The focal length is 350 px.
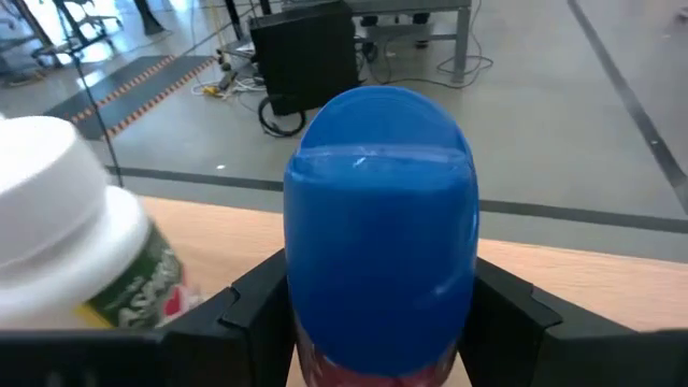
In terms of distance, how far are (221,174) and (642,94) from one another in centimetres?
252.4

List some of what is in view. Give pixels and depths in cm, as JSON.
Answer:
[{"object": "squat blue-topped bottle", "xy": [383, 225], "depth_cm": 6.6}]

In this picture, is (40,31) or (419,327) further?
(40,31)

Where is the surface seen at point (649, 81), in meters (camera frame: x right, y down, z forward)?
(1.909, -0.716, 2.131)

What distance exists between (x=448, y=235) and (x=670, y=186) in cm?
203.0

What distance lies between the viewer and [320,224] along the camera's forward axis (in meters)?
0.068

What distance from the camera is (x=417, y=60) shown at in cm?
277.7

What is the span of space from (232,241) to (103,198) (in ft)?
0.278

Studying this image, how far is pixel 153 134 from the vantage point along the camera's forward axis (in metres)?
2.472

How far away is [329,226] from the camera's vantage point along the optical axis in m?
0.068

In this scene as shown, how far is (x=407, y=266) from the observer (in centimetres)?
6.8

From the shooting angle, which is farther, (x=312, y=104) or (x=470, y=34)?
(x=470, y=34)

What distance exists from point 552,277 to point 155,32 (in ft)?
16.031

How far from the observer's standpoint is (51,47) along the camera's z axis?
3.649 m

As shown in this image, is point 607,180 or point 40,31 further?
point 40,31

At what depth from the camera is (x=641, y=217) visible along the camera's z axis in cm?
140.2

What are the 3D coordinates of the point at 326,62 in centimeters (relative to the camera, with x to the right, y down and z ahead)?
(-9.6, -86.1, 223.2)

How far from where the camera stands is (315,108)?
2.397m
